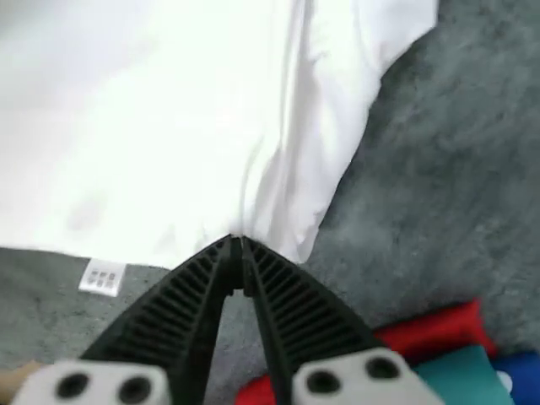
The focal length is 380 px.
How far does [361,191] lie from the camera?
0.148 meters

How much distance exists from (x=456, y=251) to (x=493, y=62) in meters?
0.075

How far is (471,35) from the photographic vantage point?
117mm

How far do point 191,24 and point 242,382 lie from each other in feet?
0.595

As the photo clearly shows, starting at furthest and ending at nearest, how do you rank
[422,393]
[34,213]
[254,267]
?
[34,213] → [254,267] → [422,393]

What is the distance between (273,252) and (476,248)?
0.091 metres

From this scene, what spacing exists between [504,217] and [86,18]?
166 mm

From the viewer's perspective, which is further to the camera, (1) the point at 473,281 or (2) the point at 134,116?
(1) the point at 473,281

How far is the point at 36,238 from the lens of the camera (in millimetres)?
163

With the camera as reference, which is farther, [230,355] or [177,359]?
[230,355]

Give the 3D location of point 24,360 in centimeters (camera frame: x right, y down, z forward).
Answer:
(-13.9, 9.5, 22.1)

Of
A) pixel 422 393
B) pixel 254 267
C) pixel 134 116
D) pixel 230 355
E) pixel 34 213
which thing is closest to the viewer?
pixel 422 393

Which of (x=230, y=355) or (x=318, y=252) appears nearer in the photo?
(x=318, y=252)

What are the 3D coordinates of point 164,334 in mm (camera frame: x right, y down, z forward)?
(-23, 31, 87)

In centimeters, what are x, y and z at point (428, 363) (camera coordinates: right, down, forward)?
(7.2, 7.5, 17.2)

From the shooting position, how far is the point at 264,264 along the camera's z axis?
115mm

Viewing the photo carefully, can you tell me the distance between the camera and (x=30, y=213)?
6.29 inches

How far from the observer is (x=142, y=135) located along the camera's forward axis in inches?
5.52

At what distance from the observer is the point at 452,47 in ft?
0.391

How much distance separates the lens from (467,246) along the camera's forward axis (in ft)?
0.514

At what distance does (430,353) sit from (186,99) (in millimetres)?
152

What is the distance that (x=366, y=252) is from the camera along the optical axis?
6.40 inches

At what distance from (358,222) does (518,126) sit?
0.064m
